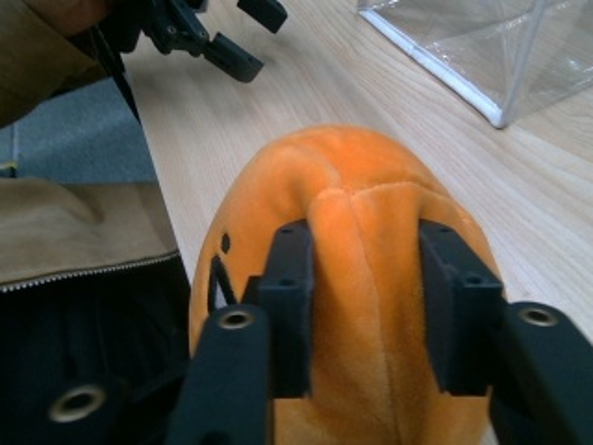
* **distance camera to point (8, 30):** 0.308m
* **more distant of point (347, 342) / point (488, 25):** Point (488, 25)
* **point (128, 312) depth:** 0.275m
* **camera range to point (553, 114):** 0.265m
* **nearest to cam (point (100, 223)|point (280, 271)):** Point (280, 271)
